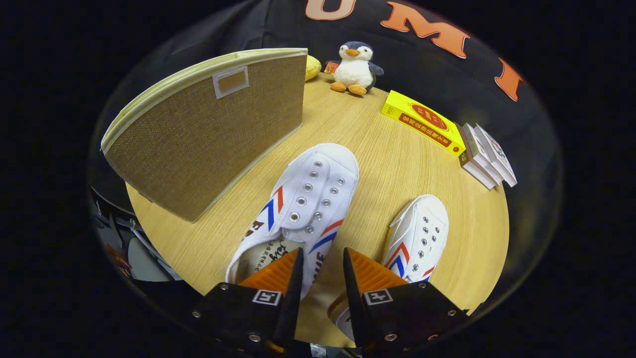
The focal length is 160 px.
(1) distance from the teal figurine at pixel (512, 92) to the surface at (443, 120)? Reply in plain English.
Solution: This photo doesn't show any teal figurine.
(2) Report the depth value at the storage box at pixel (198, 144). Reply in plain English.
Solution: About 4.6 in from the camera.
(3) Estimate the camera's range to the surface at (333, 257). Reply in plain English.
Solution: It's about 6.8 in away.
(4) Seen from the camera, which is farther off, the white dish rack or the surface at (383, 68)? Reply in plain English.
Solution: I don't see a white dish rack.
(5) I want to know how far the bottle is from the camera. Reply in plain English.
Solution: No bottle in view, so I can't say.
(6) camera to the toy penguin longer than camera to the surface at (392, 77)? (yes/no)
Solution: no
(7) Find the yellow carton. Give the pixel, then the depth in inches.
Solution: (422, 126), 13.0 in
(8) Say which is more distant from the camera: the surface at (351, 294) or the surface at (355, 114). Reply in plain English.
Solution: It would be the surface at (355, 114).
